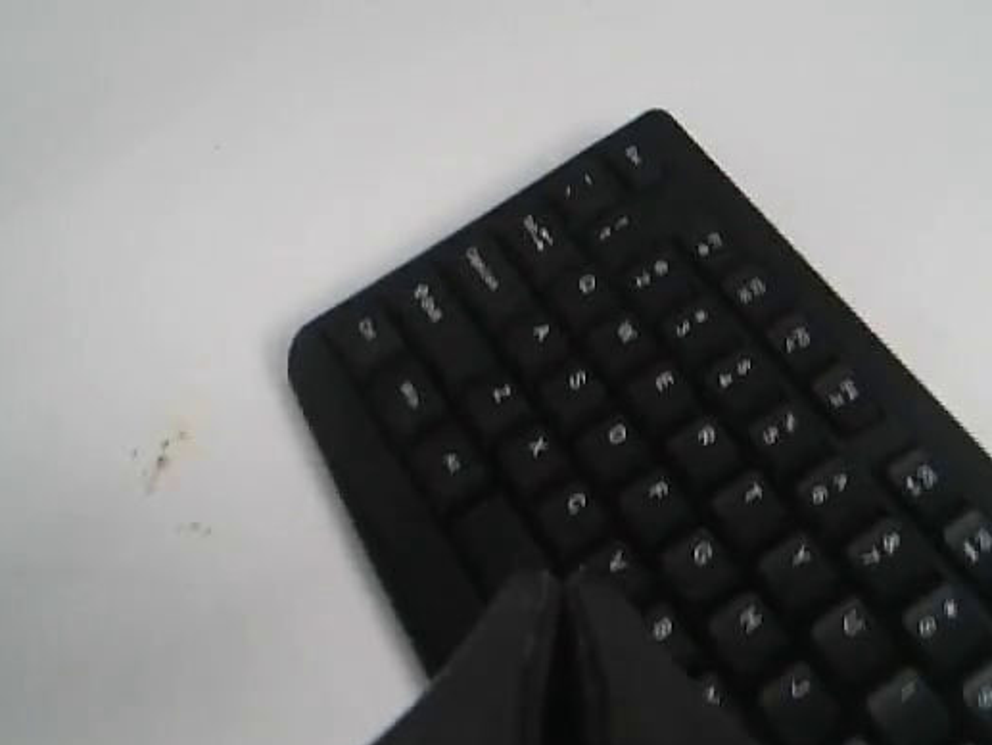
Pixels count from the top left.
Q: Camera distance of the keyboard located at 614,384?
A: approx. 25.5cm
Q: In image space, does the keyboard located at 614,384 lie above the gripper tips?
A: yes
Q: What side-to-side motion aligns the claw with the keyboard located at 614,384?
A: 1.8cm right
